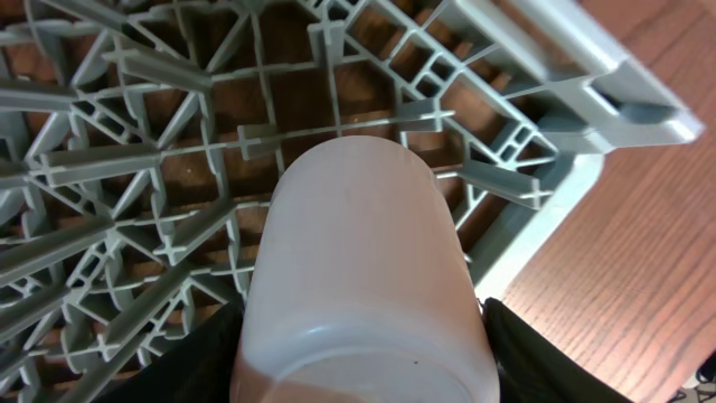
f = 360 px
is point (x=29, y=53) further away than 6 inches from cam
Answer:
yes
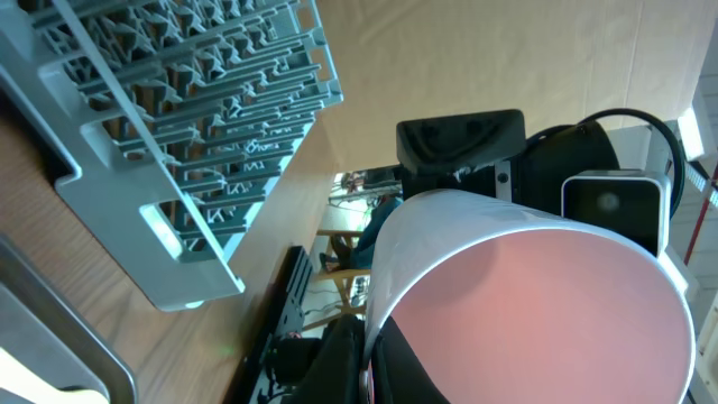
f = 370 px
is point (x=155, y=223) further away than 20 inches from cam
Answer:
no
